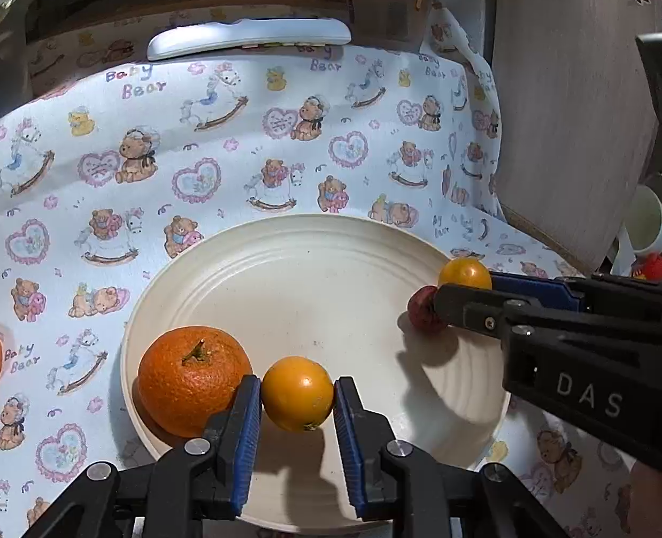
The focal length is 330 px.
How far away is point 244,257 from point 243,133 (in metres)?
0.090

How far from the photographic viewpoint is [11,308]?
0.153 meters

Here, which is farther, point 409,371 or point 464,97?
point 464,97

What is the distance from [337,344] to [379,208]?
0.551 feet

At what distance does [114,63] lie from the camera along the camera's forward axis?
189mm

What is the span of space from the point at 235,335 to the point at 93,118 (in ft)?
0.519

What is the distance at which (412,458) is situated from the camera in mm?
70

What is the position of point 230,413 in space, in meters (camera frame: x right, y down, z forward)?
(-0.029, 0.043, 0.088)

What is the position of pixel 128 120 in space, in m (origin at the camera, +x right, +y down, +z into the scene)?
(-0.120, -0.096, 0.159)

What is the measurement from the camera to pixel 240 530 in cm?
9.7

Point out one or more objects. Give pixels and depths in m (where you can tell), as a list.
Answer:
- cup (646, 222)
- dark red fruit (421, 310): 0.174 m

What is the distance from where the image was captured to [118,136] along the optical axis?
160 mm

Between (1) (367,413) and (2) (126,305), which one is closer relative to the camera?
(1) (367,413)

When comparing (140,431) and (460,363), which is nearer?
(140,431)

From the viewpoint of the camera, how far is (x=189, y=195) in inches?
8.45

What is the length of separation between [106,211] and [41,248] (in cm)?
5.6

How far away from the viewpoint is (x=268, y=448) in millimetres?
124

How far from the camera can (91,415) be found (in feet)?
0.409
